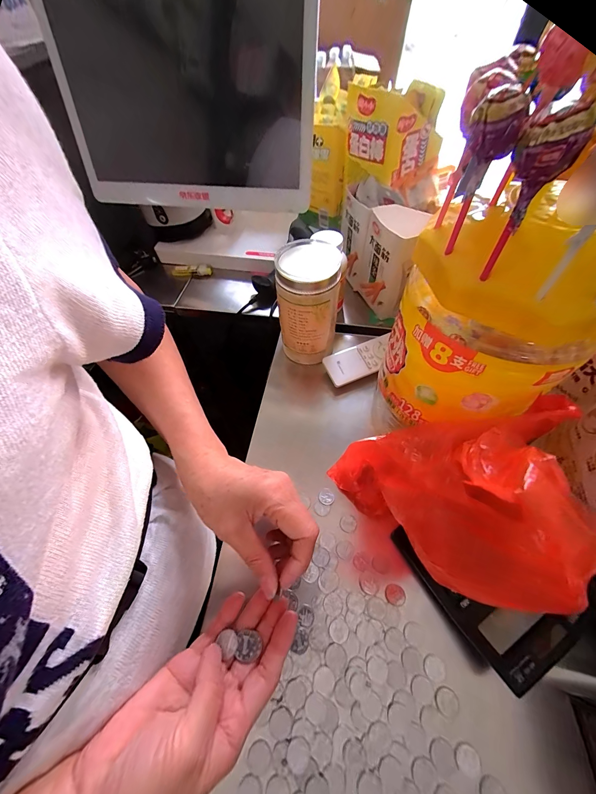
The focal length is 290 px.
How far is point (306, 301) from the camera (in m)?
0.349
